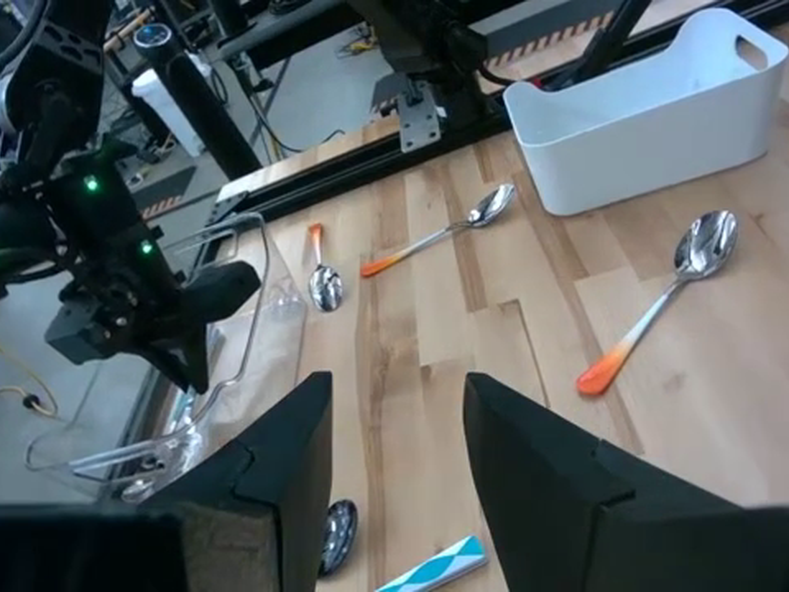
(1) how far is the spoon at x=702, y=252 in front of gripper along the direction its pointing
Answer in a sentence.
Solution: Depth-wise, along the approach, the spoon at x=702, y=252 lies in front of the fingers by 26.4 centimetres.
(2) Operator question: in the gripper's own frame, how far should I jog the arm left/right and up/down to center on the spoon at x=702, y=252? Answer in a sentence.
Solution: It's 23.5 centimetres to the right and 3.9 centimetres down in the gripper's frame.
